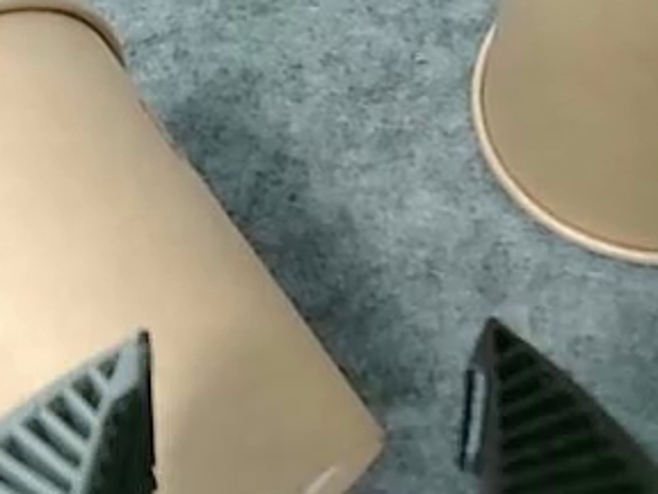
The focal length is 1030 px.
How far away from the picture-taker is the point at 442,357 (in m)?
0.198

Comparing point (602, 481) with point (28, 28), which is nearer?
point (602, 481)

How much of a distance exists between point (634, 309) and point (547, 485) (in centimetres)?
10.7

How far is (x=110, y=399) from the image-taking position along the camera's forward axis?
0.348 ft

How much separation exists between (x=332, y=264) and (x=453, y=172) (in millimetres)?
32

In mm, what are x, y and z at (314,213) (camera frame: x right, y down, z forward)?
(-3, -7, 214)

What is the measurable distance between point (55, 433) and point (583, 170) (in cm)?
11.5

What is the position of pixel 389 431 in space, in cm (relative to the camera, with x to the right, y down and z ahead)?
(1.1, 3.4, 19.4)

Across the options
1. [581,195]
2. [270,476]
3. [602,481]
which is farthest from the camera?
[581,195]

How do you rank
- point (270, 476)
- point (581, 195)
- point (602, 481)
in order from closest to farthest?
point (602, 481), point (270, 476), point (581, 195)

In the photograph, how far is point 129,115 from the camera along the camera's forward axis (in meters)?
0.167

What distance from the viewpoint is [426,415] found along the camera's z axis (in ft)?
0.638

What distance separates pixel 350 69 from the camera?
0.746 ft

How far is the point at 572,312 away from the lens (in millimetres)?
198

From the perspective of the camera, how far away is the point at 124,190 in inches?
6.08

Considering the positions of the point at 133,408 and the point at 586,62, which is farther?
the point at 586,62

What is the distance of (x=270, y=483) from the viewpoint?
0.471 ft

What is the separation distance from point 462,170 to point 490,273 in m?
0.023

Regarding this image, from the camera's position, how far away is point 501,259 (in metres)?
0.204

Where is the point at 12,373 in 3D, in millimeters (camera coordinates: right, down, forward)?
(-44, 18, 142)

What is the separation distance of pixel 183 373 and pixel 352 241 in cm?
7.2

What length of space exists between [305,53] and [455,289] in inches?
2.60

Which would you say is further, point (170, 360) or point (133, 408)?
point (170, 360)
